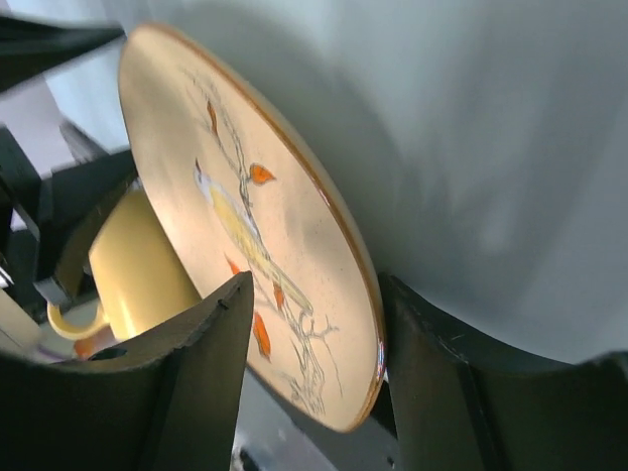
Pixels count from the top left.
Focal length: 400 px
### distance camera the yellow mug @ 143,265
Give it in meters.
0.262 m

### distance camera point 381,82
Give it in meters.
0.114 m

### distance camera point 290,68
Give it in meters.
0.142 m

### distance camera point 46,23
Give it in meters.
0.204 m

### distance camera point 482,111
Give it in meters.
0.094 m

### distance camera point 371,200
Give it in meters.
0.142 m

